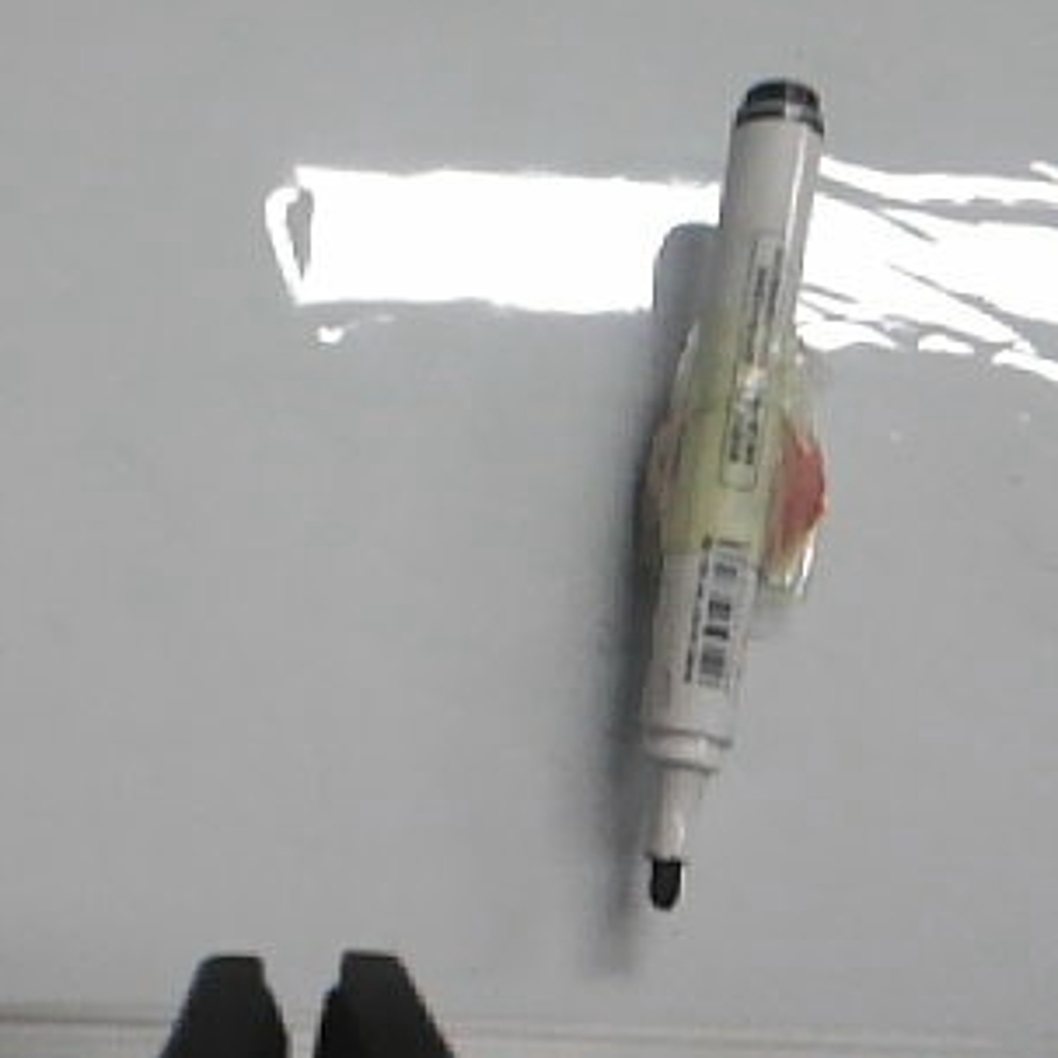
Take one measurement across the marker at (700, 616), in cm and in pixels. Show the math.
Physical span ≈ 14.0 cm
Edges: (663, 905), (769, 81)
Span in the image = √((769 - 663)² + (905 - 81)²) = 831 px
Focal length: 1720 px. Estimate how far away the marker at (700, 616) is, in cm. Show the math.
Distance from the camera = focal length · physical span / span in the image = 1720 · 14.0 / 831 = 29.0 cm
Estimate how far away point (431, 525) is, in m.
0.299
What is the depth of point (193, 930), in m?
0.277
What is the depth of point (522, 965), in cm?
28.2
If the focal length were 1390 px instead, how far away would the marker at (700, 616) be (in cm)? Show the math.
Distance from the camera = focal length · physical span / span in the image = 1390 · 14.0 / 831 = 23.4 cm
